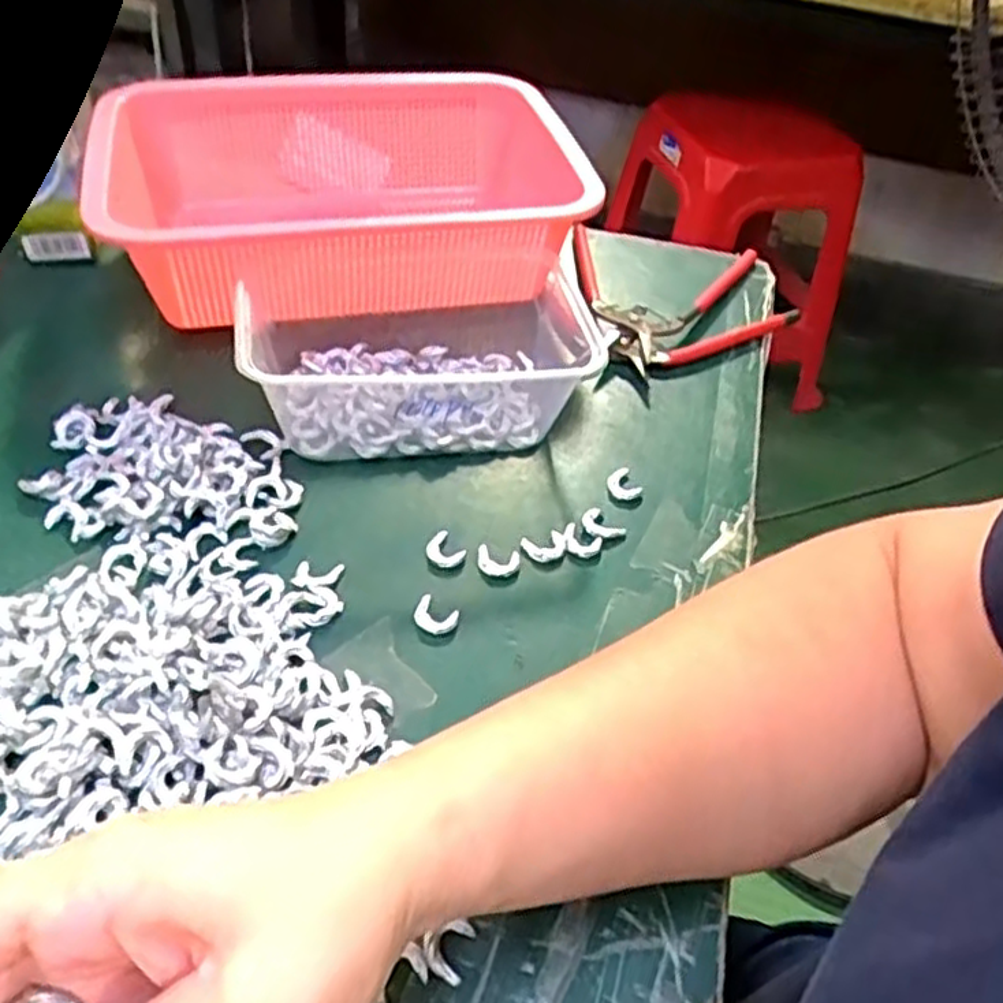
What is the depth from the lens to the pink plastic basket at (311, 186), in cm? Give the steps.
Edges: (79, 213), (599, 180)
Actual size across the view ≈ 30.1 cm
Apparent size = √((599 − 79)² + (213 − 180)²) = 521 px
Focal length ≈ 880 px
Distance = focal length × actual size / apparent size = 880 × 30.1 / 521 = 50.8 cm
